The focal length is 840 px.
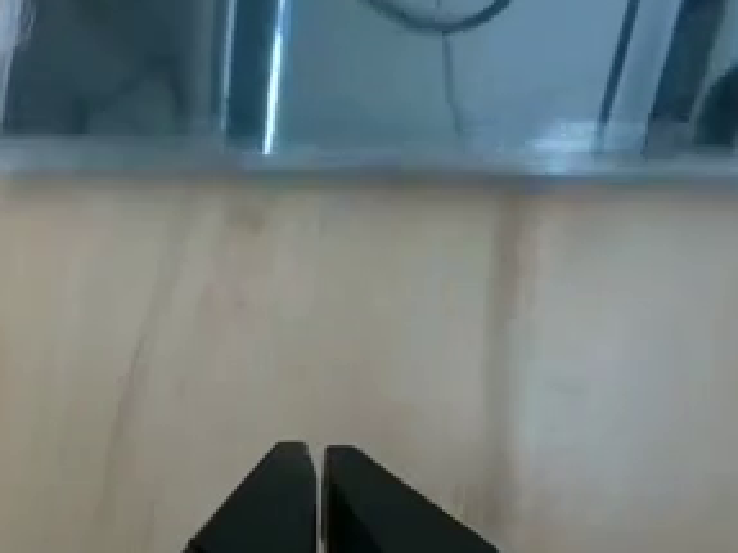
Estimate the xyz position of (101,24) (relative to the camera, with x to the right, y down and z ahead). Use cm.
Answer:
(-4.6, -4.3, 14.0)

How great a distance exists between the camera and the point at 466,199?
0.13 m

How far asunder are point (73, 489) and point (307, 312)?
46 millimetres

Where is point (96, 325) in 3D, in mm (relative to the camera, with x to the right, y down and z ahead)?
(-44, 8, 129)

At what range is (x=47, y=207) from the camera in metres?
0.13

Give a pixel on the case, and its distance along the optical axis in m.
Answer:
(405, 21), 0.140 m

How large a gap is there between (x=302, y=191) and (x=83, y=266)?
0.123 ft

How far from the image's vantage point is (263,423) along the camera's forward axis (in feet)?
0.41

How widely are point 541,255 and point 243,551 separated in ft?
0.25

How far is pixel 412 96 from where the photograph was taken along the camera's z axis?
0.14 meters

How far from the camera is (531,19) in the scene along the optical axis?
0.14 metres

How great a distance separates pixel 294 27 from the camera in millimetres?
140

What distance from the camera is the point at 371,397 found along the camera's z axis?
127mm

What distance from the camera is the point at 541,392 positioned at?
0.13 metres

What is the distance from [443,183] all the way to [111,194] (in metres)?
0.05
